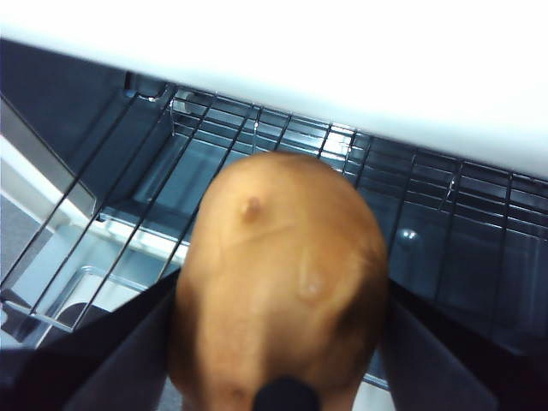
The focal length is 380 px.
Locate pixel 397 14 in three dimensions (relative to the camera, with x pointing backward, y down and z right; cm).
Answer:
(-6.1, -3.0, 1.8)

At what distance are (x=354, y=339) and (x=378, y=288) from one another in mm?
15

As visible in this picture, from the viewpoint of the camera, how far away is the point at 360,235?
95 mm

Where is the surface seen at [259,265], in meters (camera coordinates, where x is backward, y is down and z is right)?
(-0.083, 0.013, -0.005)

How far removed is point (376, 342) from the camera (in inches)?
4.00

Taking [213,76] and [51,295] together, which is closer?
[213,76]

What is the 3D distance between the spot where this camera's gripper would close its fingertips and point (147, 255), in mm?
111

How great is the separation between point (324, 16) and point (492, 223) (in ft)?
0.747

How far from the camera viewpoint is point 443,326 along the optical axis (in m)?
0.094

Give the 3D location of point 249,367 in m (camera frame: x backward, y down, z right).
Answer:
(-0.078, 0.033, -0.006)

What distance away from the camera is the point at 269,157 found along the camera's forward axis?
3.95 inches

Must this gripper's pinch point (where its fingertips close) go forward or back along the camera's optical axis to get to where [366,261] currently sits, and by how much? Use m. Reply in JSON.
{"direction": "back", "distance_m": 0.041}

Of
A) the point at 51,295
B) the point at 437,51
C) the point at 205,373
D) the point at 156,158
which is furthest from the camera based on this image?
the point at 156,158

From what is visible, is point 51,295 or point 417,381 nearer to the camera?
point 417,381

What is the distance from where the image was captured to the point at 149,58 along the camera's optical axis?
7.9cm

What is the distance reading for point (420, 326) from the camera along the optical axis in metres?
0.094

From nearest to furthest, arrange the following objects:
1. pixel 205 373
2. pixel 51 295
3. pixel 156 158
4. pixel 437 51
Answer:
pixel 437 51 < pixel 205 373 < pixel 51 295 < pixel 156 158

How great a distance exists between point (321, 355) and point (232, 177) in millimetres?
47

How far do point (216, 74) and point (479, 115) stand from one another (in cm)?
4.9

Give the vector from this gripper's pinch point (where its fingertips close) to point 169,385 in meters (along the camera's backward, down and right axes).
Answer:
(-0.045, 0.058, -0.051)

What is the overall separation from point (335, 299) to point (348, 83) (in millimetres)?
45

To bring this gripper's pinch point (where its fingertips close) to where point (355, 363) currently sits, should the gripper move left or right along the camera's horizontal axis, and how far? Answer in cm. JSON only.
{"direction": "right", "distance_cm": 1.8}

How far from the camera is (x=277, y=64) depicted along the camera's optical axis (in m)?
0.072

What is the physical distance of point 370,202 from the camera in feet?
0.841

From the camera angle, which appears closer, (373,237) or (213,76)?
(213,76)

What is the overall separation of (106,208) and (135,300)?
0.141m

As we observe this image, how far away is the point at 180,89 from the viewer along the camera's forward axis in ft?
0.845
